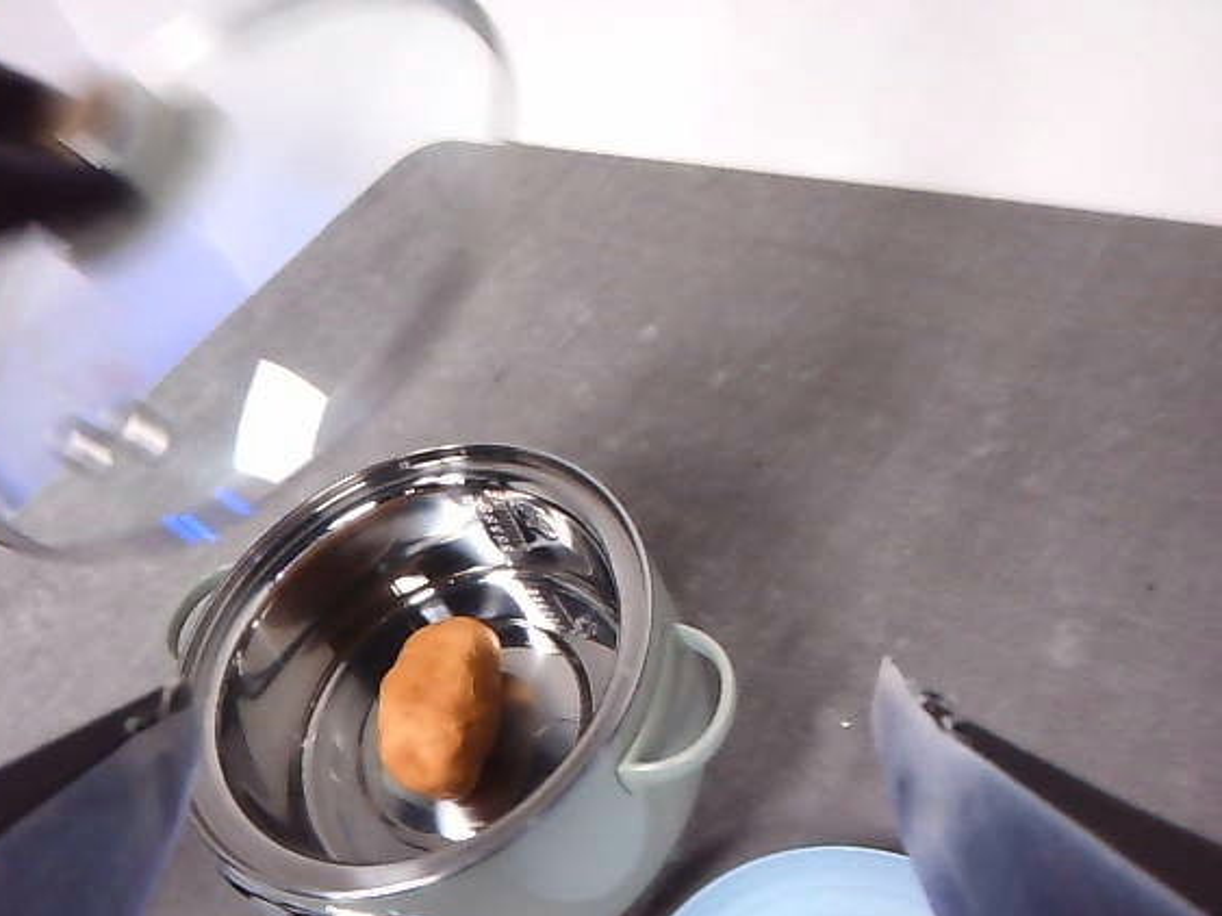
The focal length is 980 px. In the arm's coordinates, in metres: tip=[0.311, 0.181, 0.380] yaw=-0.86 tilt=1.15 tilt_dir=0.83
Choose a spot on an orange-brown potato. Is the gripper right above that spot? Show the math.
Orange-brown potato: pixel (439, 708)
Going straight down, the gripper lands: below the image
Gap right in the image ≈ -0.117 m
Gap up in the image ≈ 0.180 m
Image right, in the arm's axes = (cos(yaw), sin(yaw)) = (cos(-0.86), sin(-0.86)) = (0.652, -0.758)
Image up, in the arm's axes = (-sin(yaw), cos(yaw)) = (0.758, 0.652)
Move = gap right × image right + gap up × image up = -0.117 × (0.652, -0.758) + 0.180 × (0.758, 0.652) = (0.060, 0.206) m
Target = tip + move = (0.311, 0.181) + (0.060, 0.206) = (0.371, 0.387) m
Length of the move = √(0.060² + 0.206²) = 0.215 m
Lined up (within 0.02 m)? 0.215 ≥ 0.02, so no
